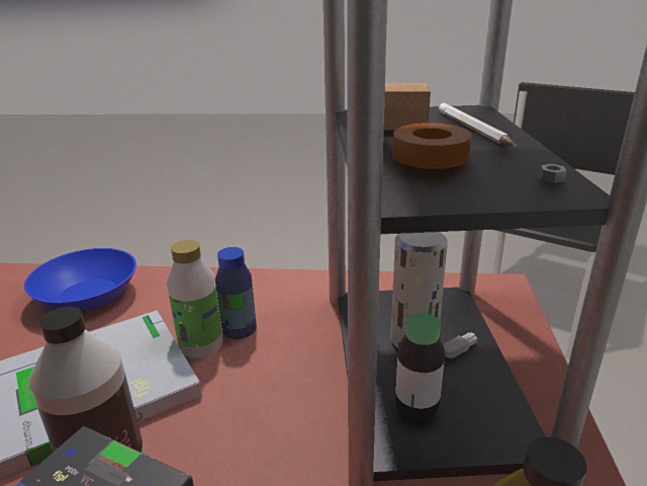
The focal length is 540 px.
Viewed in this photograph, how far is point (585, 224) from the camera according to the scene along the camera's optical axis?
35.6 cm

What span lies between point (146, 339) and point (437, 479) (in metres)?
0.349

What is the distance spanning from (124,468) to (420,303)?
1.174 feet

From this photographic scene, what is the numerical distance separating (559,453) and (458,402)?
238 millimetres

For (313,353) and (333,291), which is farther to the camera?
(333,291)

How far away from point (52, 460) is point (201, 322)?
32.9 cm

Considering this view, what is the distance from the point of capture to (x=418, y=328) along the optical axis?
0.474 meters

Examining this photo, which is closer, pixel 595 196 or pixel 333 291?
pixel 595 196

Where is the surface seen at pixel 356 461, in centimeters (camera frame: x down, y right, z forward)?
(17.7, 2.7, 43.8)

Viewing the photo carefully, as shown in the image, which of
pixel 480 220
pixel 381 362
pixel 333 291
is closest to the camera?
pixel 480 220

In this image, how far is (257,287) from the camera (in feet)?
2.439

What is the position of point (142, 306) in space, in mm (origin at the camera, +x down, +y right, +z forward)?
(83, -239, 708)

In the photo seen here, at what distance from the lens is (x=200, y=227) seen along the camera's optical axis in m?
2.920

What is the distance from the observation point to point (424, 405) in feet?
1.639

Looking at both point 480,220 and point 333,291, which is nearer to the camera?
point 480,220

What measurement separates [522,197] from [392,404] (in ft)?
0.837

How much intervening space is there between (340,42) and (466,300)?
348mm

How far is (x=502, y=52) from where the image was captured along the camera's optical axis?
0.563 m

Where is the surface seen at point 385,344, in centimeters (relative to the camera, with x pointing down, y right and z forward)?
(11.5, 7.0, 60.8)

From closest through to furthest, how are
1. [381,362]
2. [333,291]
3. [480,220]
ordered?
[480,220] → [381,362] → [333,291]

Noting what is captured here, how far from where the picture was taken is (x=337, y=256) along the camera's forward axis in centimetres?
66.7

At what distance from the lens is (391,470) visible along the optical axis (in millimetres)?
459

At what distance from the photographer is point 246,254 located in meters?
2.638
